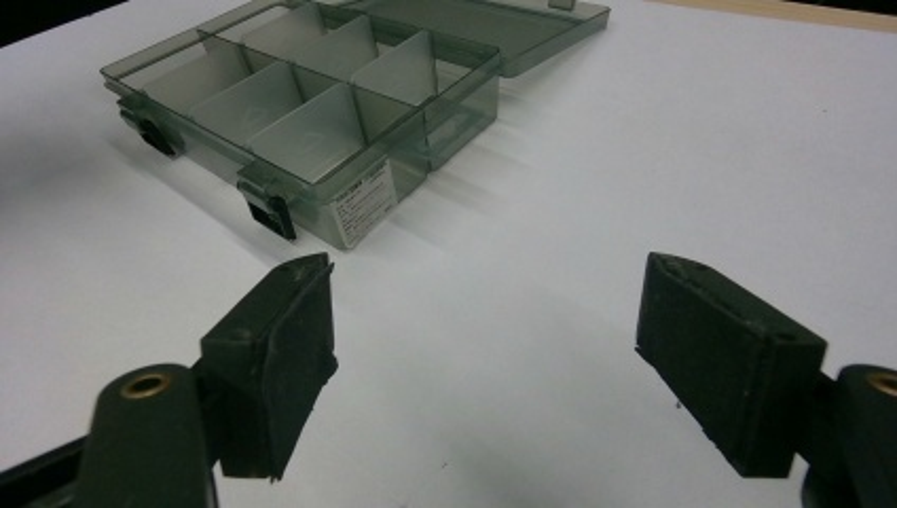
Prompt: How long is the sticker label please?
Response: 34 mm.

Prompt: Could you figure out which of the sticker label and the lid is farther away?
Response: The lid.

Prompt: What distance is the compartment box from the camera at?
Response: 220 mm.

